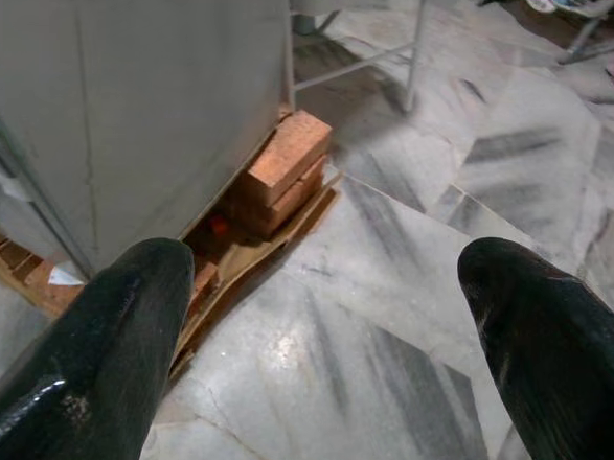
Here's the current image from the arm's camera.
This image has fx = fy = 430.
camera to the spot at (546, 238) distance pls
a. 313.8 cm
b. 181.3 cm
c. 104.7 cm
c
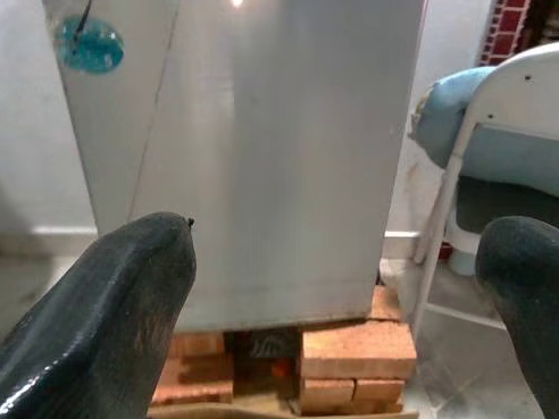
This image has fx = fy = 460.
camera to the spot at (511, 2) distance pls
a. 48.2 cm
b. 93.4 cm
b
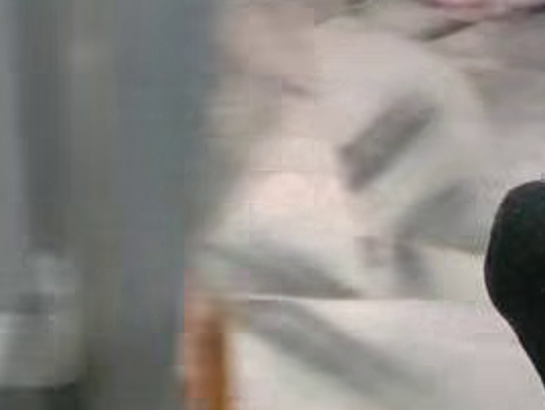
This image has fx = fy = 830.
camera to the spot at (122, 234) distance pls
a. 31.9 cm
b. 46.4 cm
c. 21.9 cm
c
